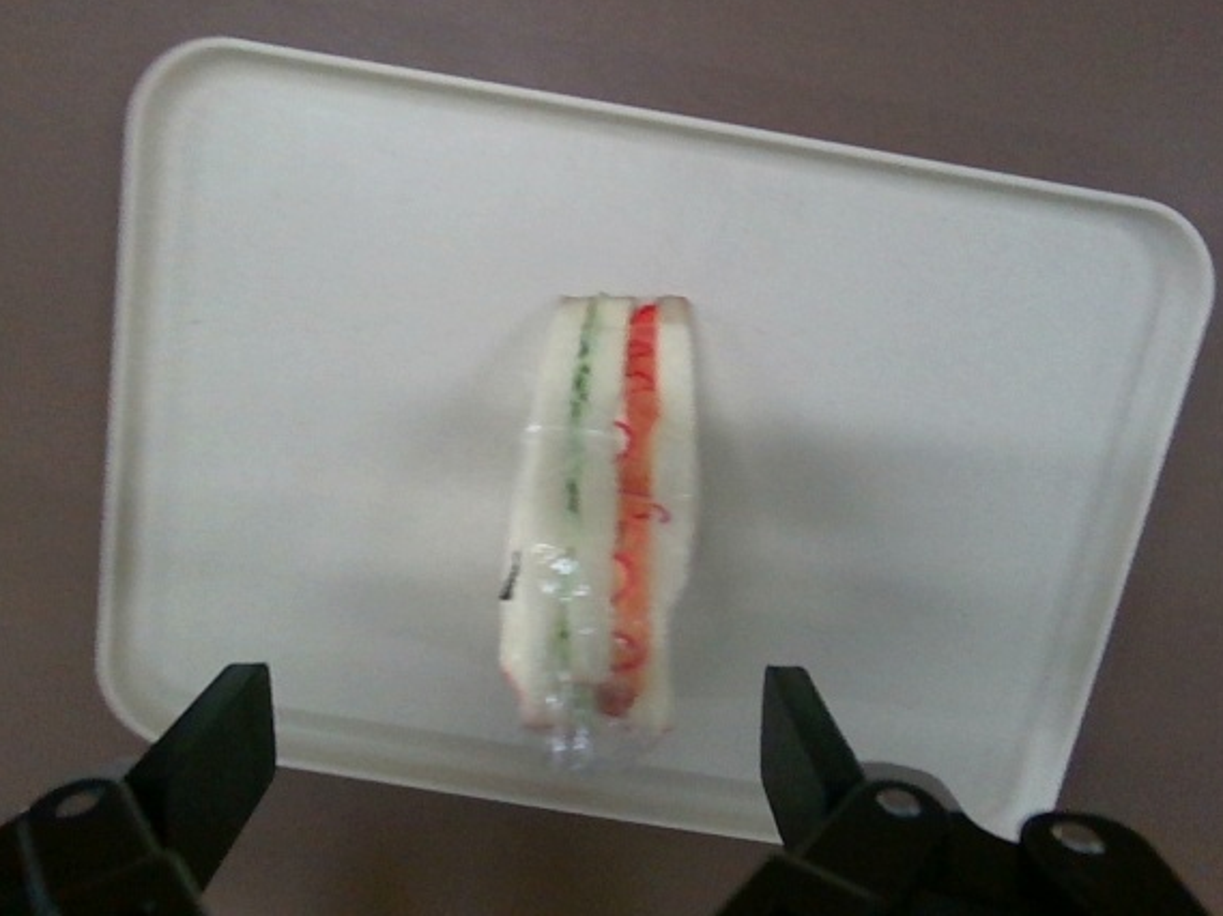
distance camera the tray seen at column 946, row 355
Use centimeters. Its depth is about 30.6 centimeters.
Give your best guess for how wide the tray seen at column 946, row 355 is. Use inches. About 10.7 inches.
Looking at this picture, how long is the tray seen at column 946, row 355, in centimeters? Probably 39.1 centimeters.
